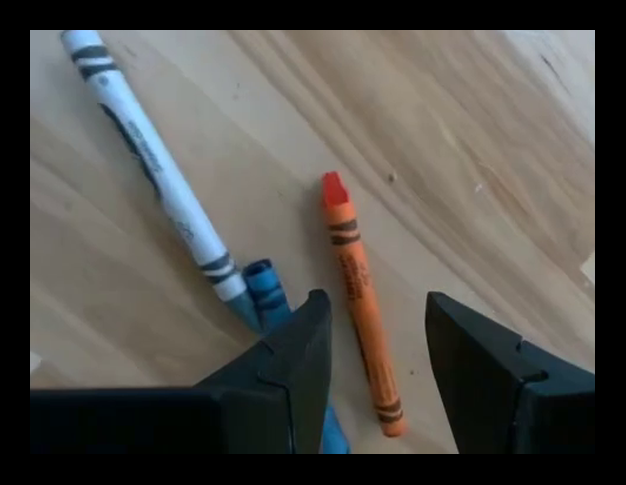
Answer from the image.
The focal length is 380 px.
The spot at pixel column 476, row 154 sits 12 centimeters from the camera.
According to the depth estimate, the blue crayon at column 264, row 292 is 11 centimeters from the camera.
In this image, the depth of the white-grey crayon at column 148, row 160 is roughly 11 centimeters.
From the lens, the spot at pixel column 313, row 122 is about 11 centimeters away.
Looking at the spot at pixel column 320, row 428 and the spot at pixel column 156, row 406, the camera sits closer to the spot at pixel column 156, row 406.
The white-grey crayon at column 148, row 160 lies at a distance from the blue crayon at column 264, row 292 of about 5 centimeters.
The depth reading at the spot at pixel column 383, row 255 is 12 centimeters.
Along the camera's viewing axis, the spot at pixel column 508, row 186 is 12 centimeters out.
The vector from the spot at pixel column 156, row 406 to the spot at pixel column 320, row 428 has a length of 6 centimeters.
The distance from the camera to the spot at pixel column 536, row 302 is 13 centimeters.
